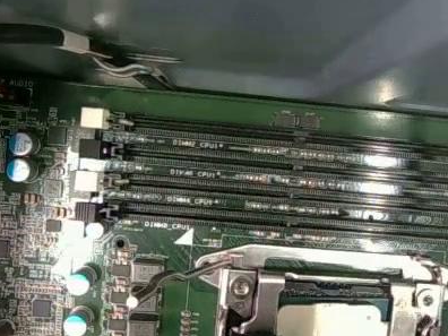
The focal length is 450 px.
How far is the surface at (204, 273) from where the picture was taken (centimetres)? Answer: 16.3 centimetres.
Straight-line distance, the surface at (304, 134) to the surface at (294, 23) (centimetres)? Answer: 7.6 centimetres.
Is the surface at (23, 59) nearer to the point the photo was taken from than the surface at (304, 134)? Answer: Yes.
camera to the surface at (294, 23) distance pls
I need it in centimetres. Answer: 9.2 centimetres.
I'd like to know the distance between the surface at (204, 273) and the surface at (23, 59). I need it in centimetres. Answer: 9.3 centimetres.
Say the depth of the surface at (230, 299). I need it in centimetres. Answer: 16.2 centimetres.
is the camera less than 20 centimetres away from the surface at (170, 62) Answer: Yes.
